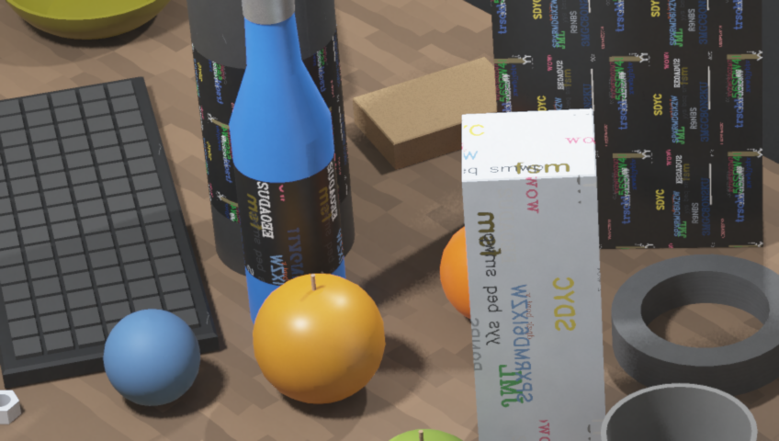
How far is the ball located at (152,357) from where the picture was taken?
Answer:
The distance from the camera to the ball located at (152,357) comes out to 6.4 feet.
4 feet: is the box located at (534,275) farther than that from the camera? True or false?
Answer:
true
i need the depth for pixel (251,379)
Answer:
The distance from the camera to pixel (251,379) is 6.6 feet.
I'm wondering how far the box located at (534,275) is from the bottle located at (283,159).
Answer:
In the real scene, the bottle located at (283,159) and the box located at (534,275) are separated by 0.7 feet, point to point.
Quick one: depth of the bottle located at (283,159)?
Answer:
The distance from the camera to the bottle located at (283,159) is 6.5 feet.
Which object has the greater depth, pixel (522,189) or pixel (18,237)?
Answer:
Given pixel (522,189) and pixel (18,237), the farther one from the lens is pixel (18,237).
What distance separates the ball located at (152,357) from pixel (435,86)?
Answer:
The ball located at (152,357) and pixel (435,86) sit about 1.2 feet from each other.
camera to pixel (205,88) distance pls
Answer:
Pixel (205,88) sits 6.7 feet from the camera.
